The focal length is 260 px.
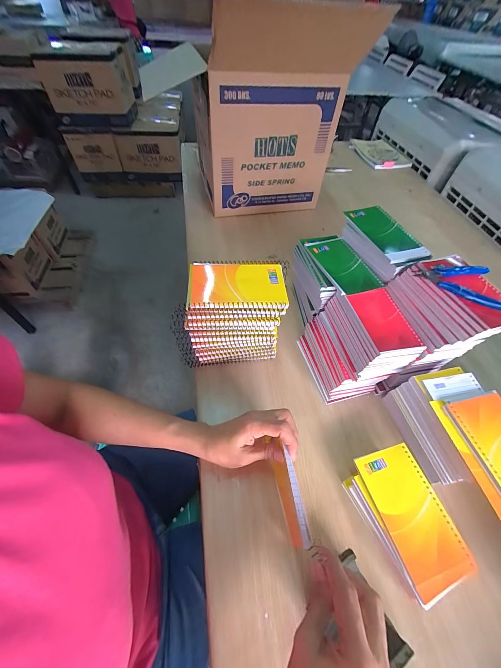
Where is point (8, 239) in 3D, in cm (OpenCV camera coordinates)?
(-129.5, -50.5, 141.3)

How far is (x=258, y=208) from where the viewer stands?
76.1 centimetres

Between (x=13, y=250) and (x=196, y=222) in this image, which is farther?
(x=13, y=250)

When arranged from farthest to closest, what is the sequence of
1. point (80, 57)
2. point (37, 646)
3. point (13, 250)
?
point (80, 57) → point (13, 250) → point (37, 646)

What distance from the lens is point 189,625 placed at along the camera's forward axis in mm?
382

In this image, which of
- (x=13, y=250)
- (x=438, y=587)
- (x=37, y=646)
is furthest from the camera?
(x=13, y=250)

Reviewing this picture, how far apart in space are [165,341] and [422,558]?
158.9 centimetres

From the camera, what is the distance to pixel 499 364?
52.5 centimetres

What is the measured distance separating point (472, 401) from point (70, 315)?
2.04 metres

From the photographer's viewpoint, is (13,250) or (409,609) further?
(13,250)

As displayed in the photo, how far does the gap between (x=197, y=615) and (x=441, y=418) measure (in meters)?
0.45

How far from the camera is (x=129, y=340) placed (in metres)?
1.69

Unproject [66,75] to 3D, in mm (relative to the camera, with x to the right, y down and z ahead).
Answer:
(-1331, -1869, 1910)

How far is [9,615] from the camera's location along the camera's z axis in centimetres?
14.1

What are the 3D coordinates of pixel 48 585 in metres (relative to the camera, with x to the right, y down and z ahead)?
(-0.123, 0.152, 0.160)

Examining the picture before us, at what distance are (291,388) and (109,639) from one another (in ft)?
1.13

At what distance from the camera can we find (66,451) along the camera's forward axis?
0.706ft

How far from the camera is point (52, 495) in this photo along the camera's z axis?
186 millimetres

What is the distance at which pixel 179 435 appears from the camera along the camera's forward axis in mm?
343

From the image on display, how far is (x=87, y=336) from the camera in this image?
1.67 m

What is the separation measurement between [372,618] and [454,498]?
0.25 metres

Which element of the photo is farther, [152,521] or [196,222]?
[196,222]

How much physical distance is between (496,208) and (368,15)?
0.64 metres
